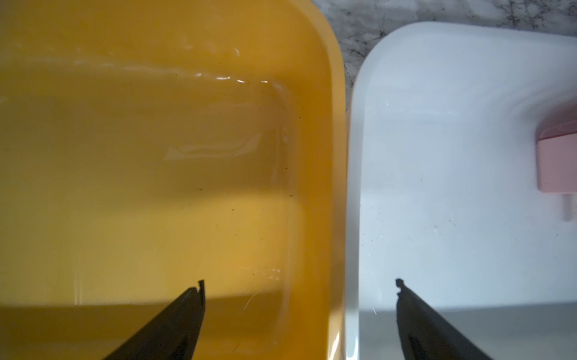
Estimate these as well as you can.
* **left or right from the jaws to the bare yellow box at (156, 187):** left
* **TCP approach offset of the bare yellow box at (156, 187):** 79 millimeters
